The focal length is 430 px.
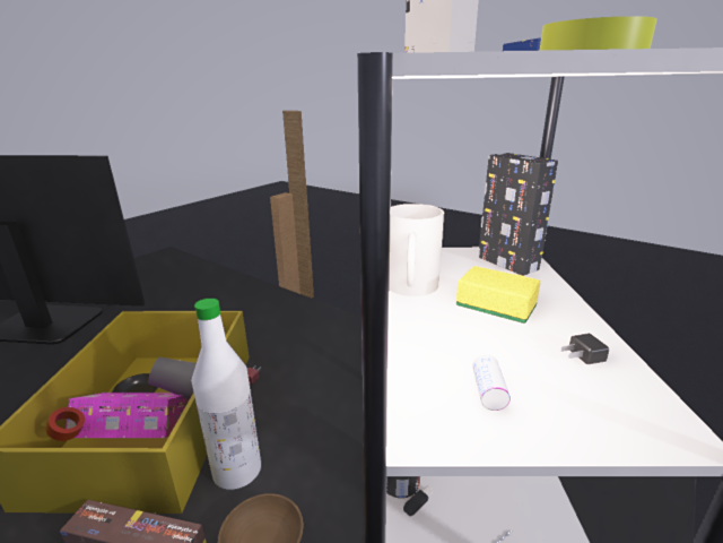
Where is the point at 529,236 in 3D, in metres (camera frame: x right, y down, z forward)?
(0.242, -0.050, 0.615)

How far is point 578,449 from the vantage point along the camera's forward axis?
342 mm

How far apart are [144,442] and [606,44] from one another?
2.719 ft

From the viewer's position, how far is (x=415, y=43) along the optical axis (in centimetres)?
52.0

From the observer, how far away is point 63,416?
2.195 ft

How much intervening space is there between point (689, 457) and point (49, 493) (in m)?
0.769

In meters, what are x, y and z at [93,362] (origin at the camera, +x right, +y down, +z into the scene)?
(-0.511, 0.173, 0.812)

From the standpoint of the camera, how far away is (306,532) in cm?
58.9

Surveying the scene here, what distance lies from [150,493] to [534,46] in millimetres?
760

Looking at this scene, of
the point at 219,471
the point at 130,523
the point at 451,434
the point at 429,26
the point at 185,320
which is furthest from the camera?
the point at 185,320

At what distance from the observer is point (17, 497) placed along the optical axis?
1.996 feet

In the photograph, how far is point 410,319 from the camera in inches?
20.88

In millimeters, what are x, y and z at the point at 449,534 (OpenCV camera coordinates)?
(117, 352, 572)

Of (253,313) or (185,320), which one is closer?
(185,320)

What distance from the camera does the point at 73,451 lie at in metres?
0.570

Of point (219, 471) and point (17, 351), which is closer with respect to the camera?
point (219, 471)

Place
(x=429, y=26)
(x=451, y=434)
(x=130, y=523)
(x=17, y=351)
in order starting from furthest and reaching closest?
(x=17, y=351) → (x=130, y=523) → (x=429, y=26) → (x=451, y=434)

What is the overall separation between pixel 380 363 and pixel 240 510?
45.6 centimetres

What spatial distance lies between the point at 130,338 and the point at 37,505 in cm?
37.7

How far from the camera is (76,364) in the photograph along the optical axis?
76.5 cm

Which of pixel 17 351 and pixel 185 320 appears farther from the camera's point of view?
pixel 17 351

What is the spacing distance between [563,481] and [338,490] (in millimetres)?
346

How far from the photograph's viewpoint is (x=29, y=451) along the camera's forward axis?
57.2cm
